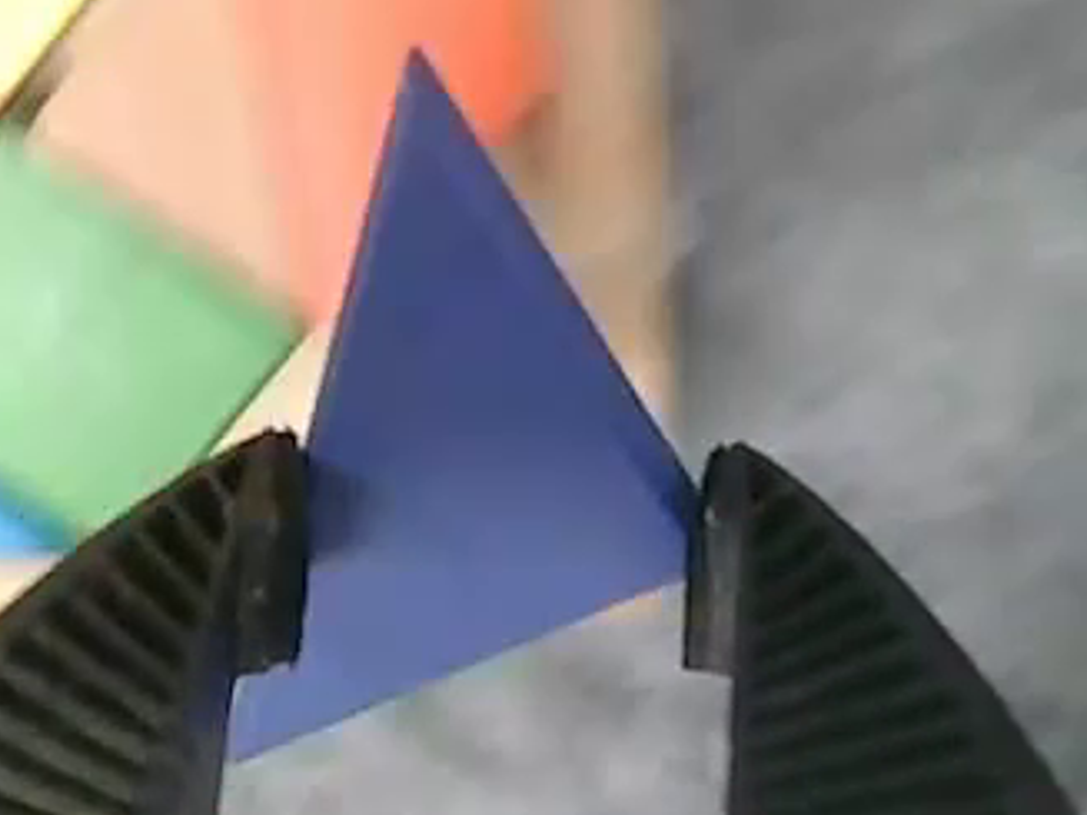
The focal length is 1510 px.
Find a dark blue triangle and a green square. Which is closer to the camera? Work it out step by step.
Dark blue triangle: at (496, 493), depth ~ 12.2 cm
Green square: at (61, 344), depth ~ 15.2 cm
Compare the depths: 12.2 < 15.2
Closer: dark blue triangle
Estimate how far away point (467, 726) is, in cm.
18.0
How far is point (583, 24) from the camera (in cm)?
13.8
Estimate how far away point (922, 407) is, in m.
0.164
